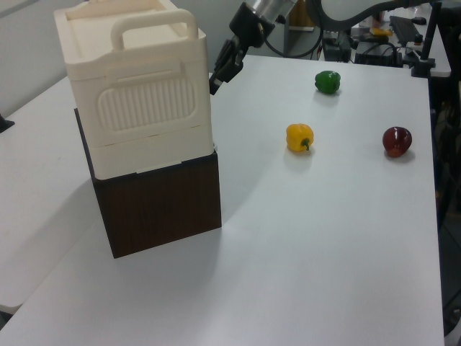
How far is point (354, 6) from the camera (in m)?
0.69
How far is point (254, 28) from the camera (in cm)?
80.5
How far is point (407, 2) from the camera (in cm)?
69.4
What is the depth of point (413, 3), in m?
0.70
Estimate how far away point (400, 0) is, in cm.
69.1
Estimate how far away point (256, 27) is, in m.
0.80
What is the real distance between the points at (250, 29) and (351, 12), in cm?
19.2
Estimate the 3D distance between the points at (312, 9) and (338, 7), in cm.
4.3
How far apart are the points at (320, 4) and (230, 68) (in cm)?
20.5
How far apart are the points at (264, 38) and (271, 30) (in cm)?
1.9
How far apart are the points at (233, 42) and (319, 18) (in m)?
0.21
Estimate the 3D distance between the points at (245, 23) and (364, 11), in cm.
21.4
